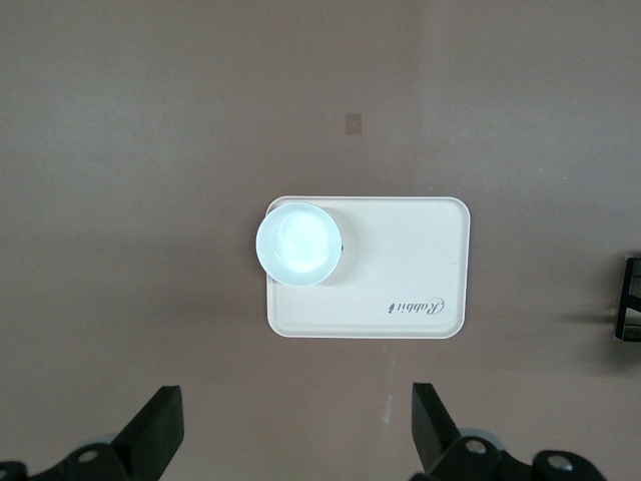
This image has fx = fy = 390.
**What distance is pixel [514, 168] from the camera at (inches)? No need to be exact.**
23 inches.

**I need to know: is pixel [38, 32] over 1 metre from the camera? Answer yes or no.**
No.

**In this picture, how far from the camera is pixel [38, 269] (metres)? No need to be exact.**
0.61 metres.

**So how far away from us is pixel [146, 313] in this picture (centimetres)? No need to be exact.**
62 centimetres.

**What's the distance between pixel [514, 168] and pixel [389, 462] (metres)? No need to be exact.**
0.51 metres.

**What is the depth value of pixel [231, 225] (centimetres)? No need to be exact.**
59 centimetres.

